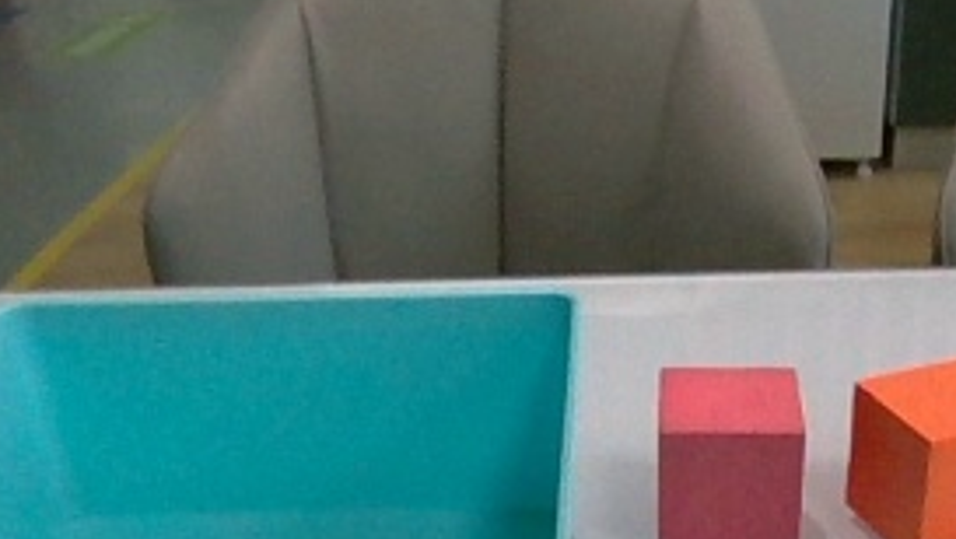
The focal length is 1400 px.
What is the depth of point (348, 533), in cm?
59.4
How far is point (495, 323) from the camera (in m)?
0.565
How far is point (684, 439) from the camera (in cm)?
55.5
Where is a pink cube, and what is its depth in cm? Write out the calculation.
Position in the image: (730, 425)
Opposite edges: (660, 462), (803, 462)
Apparent span = 803 − 660 = 143 px
True span ≈ 5.7 cm
Distance = focal length × true span / apparent span = 1400 × 5.7 / 143 = 55.8 cm
